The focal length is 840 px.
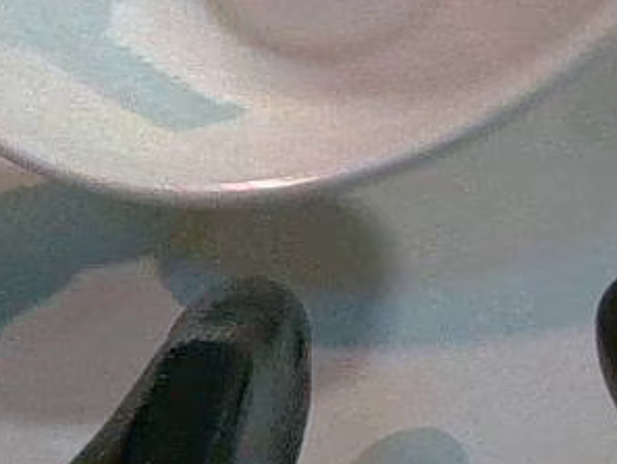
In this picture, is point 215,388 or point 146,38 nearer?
point 215,388

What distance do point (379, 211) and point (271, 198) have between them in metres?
0.077

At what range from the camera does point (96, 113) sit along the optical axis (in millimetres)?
161

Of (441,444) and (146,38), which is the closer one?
(441,444)

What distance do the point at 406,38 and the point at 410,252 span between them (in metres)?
0.046

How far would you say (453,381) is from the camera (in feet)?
0.472

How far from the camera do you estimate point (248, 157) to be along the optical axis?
0.473 feet

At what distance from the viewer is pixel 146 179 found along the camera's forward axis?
0.137 meters

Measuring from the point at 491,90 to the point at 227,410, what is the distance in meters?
0.077

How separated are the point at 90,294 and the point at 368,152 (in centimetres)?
8.9

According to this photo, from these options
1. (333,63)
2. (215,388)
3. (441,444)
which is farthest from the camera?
(333,63)

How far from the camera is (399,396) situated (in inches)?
5.64

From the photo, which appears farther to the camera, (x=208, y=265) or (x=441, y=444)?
(x=208, y=265)

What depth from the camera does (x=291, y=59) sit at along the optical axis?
17.7 cm

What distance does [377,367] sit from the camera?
15.1 centimetres

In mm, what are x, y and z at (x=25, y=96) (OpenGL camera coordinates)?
(-51, 24, -159)

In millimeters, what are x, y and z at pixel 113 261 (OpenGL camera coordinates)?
(-45, -7, -203)

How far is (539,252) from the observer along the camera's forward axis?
0.176 metres

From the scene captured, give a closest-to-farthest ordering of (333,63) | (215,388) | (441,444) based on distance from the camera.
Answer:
(215,388) < (441,444) < (333,63)

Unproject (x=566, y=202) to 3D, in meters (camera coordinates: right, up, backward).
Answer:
(0.061, 0.007, -0.194)

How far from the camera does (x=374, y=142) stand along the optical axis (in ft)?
0.434

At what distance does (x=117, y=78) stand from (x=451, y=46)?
0.067 meters

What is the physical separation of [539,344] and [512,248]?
35 mm
